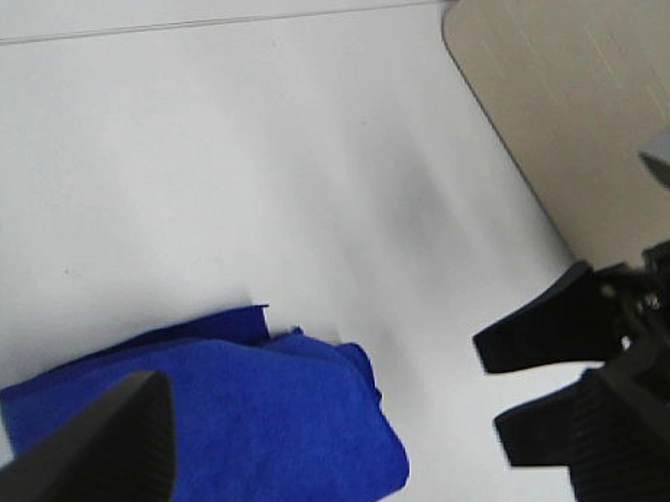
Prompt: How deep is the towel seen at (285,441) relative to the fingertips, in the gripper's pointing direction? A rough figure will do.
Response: 8 inches

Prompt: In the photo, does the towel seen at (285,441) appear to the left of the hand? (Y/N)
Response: Y

